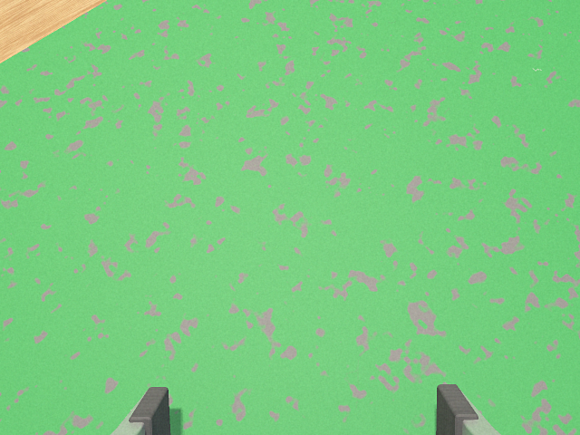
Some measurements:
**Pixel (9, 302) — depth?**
around 0.199 m

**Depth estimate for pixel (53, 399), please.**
around 0.183 m

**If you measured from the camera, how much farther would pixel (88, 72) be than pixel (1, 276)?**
around 0.043 m

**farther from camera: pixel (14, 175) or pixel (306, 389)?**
pixel (14, 175)

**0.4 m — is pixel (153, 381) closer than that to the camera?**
yep

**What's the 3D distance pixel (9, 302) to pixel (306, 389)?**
around 0.125 m

